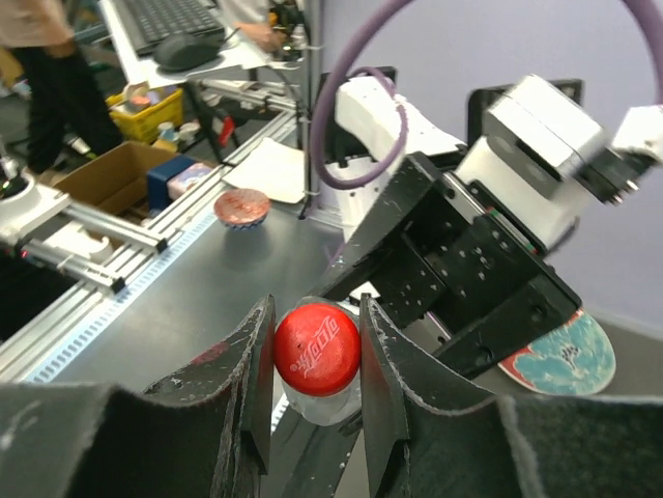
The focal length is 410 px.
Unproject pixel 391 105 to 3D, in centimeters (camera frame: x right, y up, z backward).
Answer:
(6.2, 15.3, -42.3)

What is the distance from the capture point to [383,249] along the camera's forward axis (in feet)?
0.755

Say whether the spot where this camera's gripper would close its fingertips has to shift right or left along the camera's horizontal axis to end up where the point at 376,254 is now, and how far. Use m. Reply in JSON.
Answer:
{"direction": "right", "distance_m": 0.029}

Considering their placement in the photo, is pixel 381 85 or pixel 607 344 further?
pixel 607 344

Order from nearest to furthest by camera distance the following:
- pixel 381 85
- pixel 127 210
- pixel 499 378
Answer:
pixel 381 85
pixel 499 378
pixel 127 210

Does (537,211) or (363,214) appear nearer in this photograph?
(537,211)

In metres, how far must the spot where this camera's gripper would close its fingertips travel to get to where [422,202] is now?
0.091

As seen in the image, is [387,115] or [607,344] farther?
[607,344]

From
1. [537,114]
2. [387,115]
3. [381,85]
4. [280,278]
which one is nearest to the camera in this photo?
[537,114]

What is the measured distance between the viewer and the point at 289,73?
2.465 ft

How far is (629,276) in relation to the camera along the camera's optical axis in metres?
0.737

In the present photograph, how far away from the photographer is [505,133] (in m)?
0.165

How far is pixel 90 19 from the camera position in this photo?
319.6 centimetres

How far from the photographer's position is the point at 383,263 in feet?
0.821

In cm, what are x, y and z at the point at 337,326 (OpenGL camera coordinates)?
(0.2, -2.1, -11.4)

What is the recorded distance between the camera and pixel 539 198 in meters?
0.185

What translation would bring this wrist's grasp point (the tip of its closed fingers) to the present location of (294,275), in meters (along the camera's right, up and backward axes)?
(-0.069, -0.025, -0.657)

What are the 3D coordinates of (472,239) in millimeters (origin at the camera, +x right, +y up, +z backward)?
(70, 7, -201)

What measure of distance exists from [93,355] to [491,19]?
81.2cm

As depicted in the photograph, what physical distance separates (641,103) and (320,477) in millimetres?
695

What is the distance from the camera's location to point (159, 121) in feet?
8.587

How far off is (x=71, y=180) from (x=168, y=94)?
130.3cm

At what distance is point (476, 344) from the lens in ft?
0.627

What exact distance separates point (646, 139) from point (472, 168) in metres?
0.074

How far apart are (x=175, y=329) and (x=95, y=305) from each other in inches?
6.55

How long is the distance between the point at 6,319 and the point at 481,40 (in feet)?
3.159

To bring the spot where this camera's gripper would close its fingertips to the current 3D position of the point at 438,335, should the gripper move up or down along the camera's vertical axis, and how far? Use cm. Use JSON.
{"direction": "down", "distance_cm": 3.1}
